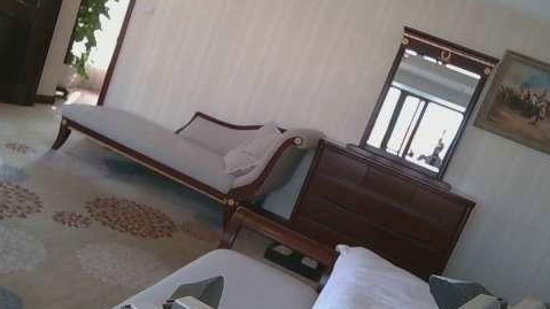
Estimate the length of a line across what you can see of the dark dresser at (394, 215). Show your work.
True size: about 113.4 cm
Endpoints: (306, 181), (456, 240)
Size in pixels = sqrt((456 - 306)^2 + (240 - 181)^2) = 161 px
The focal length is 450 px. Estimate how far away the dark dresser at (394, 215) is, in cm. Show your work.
Distance from the camera = focal length * true size / size in pixels = 450 * 113.4 / 161 = 317.0 cm
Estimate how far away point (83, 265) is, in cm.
209.8
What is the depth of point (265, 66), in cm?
382.0
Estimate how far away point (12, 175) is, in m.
2.741
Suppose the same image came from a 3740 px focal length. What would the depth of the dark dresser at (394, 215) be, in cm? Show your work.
Distance from the camera = focal length * true size / size in pixels = 3740 * 113.4 / 161 = 2634.3 cm
